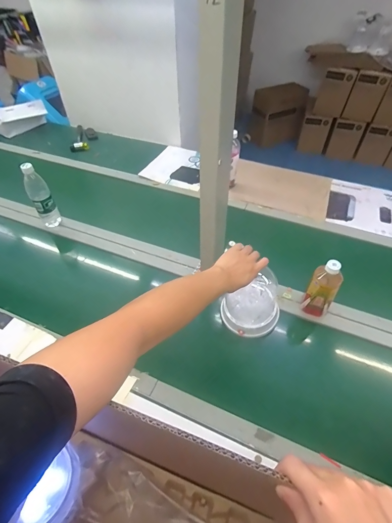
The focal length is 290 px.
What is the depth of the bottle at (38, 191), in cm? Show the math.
Opposite edges: (24, 163), (55, 227)
Real size ~ 24.1 cm
Apparent size = sqrt((55 - 24)**2 + (227 - 163)**2) = 71 px
Distance from the camera = focal length * real size / apparent size = 290 * 24.1 / 71 = 98.4 cm
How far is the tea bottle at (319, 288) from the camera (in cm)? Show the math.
Opposite edges: (335, 260), (310, 315)
Real size ~ 15.4 cm
Apparent size = sqrt((335 - 310)**2 + (315 - 260)**2) = 60 px
Distance from the camera = focal length * real size / apparent size = 290 * 15.4 / 60 = 74.4 cm
